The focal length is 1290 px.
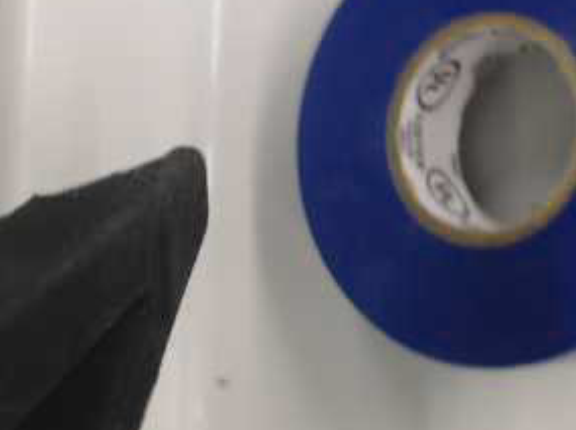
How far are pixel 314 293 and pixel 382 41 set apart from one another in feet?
0.167

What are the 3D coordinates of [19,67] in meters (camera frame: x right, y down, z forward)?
(-0.043, -0.024, 0.210)

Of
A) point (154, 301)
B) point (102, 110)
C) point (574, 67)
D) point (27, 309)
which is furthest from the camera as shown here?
point (102, 110)

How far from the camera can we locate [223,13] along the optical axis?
0.244 metres

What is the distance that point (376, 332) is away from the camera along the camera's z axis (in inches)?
9.17

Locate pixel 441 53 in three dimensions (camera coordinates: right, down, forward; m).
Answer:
(0.025, -0.026, 0.208)

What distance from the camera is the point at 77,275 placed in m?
0.125

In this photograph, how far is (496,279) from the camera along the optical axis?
0.200 metres

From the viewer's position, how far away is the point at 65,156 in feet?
0.719

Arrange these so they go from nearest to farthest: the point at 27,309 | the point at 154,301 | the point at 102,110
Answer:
1. the point at 27,309
2. the point at 154,301
3. the point at 102,110

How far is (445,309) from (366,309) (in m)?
0.014

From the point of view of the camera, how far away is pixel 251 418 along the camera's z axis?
0.241 metres

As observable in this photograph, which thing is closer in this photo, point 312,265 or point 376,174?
point 376,174

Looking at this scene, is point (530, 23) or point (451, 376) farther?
point (451, 376)

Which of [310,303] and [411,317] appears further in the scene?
[310,303]

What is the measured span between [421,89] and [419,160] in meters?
0.012

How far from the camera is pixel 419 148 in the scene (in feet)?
0.705

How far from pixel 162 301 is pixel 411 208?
66 mm

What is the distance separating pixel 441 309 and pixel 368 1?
2.09 inches

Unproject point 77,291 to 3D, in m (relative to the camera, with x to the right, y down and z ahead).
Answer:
(-0.020, 0.007, 0.126)

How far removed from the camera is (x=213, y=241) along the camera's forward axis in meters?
0.243

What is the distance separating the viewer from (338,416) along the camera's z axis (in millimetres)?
235
